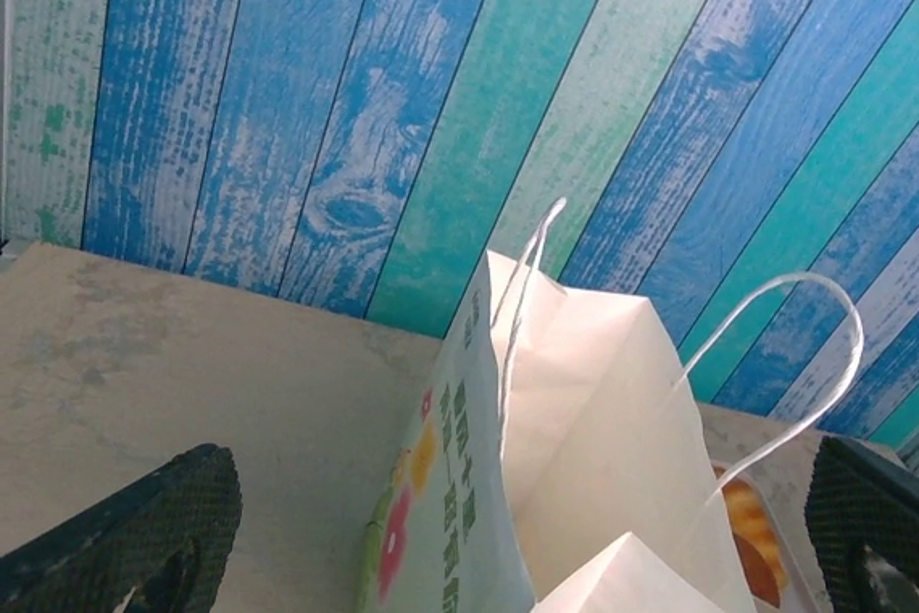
- Does the TCP fall short of the bag at pixel <553, 479> after 14 inches along its heading?
- Nope
- What left-right shift would put the TCP in line with the bag at pixel <553, 479>?
- Right by 0.9 inches
- Self-check: in my camera frame, up or down to aim at the bag at pixel <553, 479>?
- Down
